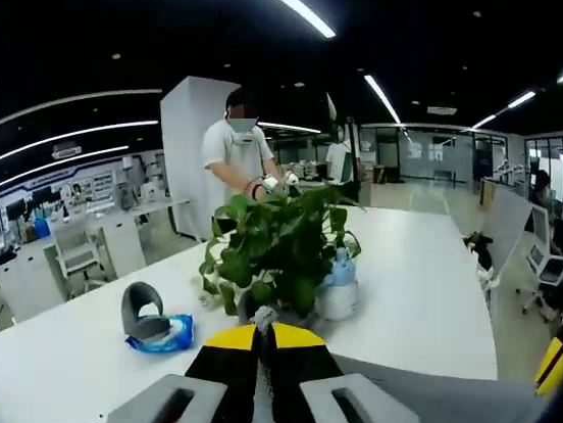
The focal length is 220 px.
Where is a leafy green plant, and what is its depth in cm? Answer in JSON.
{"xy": [277, 255], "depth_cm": 40.3}
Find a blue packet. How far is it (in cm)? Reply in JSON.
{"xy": [178, 340], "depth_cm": 38.9}
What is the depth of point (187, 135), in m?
2.720
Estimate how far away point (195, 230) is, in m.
3.034
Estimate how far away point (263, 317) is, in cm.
11.9
